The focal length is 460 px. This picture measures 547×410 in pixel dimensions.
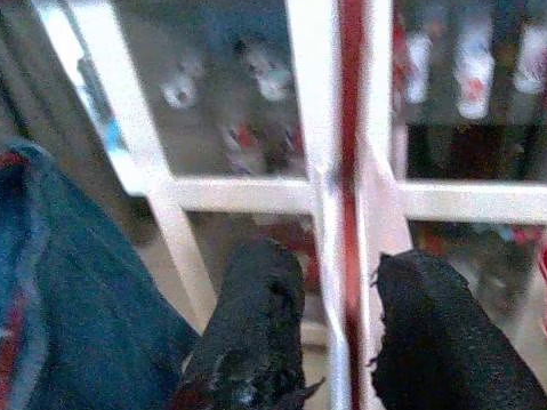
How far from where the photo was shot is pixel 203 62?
33.30 inches

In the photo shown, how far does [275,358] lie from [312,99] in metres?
0.62

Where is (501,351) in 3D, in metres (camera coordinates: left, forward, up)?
(-0.033, 0.063, -0.021)

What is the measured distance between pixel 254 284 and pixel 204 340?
13mm

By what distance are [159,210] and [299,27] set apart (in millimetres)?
497

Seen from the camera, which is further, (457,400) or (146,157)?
(146,157)

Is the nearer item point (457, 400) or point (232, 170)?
point (457, 400)

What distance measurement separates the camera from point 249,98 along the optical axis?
2.762 feet

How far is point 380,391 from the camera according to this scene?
8.8 cm

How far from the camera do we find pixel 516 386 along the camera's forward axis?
0.191 feet

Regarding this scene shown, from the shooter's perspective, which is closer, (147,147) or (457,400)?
(457,400)

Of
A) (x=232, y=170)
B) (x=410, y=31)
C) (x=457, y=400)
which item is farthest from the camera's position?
(x=232, y=170)

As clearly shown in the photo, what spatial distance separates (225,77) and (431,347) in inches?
32.54

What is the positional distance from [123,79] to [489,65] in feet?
1.89

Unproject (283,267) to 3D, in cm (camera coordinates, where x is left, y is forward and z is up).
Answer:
(-0.2, 8.8, -1.2)

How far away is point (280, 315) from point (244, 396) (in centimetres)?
1.8

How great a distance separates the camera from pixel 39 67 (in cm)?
110.0

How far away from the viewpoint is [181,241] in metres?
0.99

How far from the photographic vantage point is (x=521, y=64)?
662mm

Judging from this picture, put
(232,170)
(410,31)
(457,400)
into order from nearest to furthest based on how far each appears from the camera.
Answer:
(457,400)
(410,31)
(232,170)

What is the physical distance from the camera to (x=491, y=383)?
0.06m

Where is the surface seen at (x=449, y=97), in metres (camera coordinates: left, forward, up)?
(-0.272, 0.703, 0.166)

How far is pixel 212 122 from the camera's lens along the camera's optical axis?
894mm
